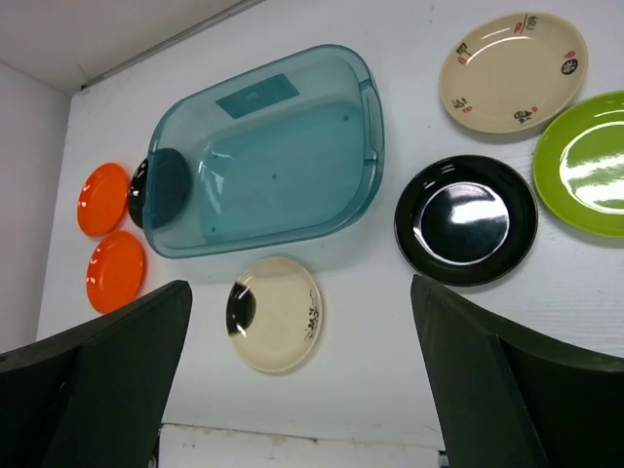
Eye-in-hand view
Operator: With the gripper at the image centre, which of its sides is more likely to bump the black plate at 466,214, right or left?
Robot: Right.
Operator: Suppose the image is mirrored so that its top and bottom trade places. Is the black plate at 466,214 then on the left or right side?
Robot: Right.
